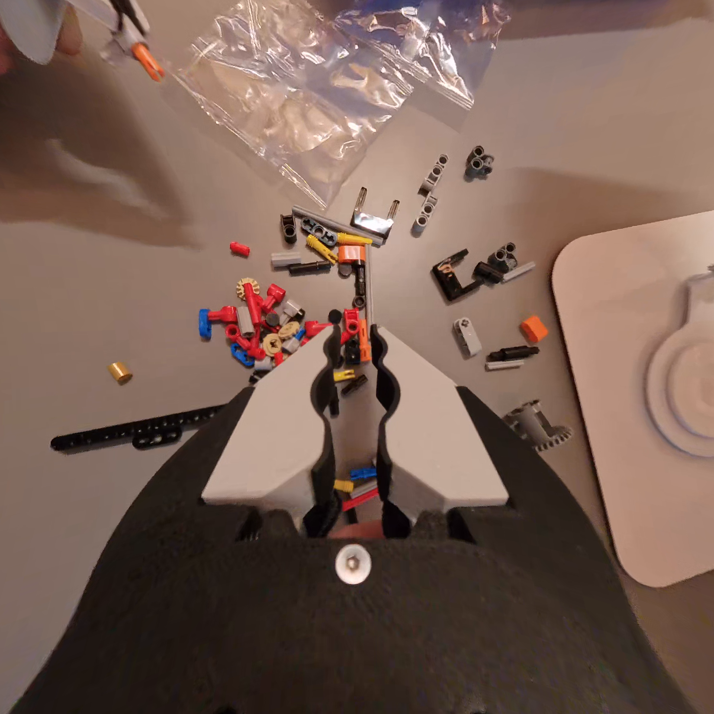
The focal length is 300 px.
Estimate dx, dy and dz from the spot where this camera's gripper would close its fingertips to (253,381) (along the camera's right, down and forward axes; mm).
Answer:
(-58, 29, 14)

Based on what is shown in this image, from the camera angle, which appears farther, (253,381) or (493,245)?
(493,245)

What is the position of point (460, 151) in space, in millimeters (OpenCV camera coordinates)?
(66, -130, 189)

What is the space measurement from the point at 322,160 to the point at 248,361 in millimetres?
126

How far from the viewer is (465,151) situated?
19.0 centimetres

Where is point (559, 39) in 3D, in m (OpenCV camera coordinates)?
(0.135, -0.211, 0.199)

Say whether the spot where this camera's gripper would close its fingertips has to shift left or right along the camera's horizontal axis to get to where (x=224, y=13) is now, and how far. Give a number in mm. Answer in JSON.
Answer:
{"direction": "left", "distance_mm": 78}

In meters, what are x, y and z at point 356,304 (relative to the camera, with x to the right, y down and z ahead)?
(0.000, -0.031, 0.177)

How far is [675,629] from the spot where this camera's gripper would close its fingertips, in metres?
0.28

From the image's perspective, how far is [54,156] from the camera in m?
0.16

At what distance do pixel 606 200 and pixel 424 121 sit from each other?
132 mm

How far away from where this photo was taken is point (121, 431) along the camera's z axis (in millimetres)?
154

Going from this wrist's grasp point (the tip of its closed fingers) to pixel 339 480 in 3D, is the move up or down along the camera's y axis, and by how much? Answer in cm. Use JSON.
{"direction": "down", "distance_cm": 8.6}

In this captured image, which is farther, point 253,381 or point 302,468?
point 253,381

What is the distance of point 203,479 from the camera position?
0.07 meters

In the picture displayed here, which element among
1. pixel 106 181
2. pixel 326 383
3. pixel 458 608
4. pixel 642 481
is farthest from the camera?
pixel 642 481

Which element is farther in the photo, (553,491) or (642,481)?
(642,481)

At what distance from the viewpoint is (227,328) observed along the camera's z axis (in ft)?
0.53

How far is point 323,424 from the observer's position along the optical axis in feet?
0.26

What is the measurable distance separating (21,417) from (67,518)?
0.189ft

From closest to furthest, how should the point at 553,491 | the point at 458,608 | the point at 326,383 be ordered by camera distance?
the point at 458,608, the point at 553,491, the point at 326,383

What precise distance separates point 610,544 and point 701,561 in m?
0.06

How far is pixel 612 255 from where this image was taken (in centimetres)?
19.4

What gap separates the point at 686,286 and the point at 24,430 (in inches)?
15.82

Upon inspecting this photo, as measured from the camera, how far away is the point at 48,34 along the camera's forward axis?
11.8cm

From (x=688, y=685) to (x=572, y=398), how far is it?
19.8 centimetres

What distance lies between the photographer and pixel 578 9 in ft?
0.66
